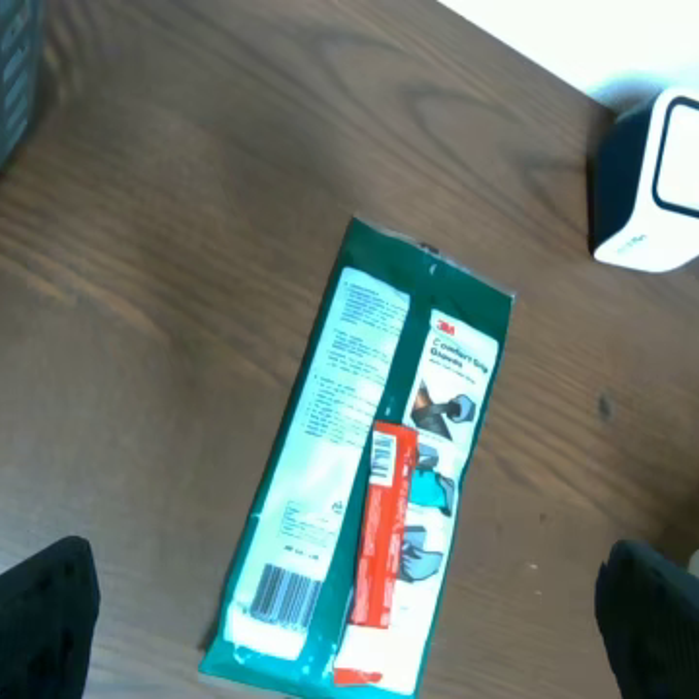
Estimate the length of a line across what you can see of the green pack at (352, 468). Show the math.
True span: about 12.9 cm
Opposite edges: (274, 444), (457, 502)
Span in pixels = sqrt((457 - 274)^2 + (502 - 444)^2) = 192 px
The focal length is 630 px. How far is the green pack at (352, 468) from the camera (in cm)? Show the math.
Distance = focal length * true span / span in pixels = 630 * 12.9 / 192 = 42.3 cm
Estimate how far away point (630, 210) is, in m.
0.471
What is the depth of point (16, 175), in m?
0.371
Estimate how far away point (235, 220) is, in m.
0.416
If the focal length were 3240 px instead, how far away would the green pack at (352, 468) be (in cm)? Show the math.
Distance = focal length * true span / span in pixels = 3240 * 12.9 / 192 = 217.7 cm
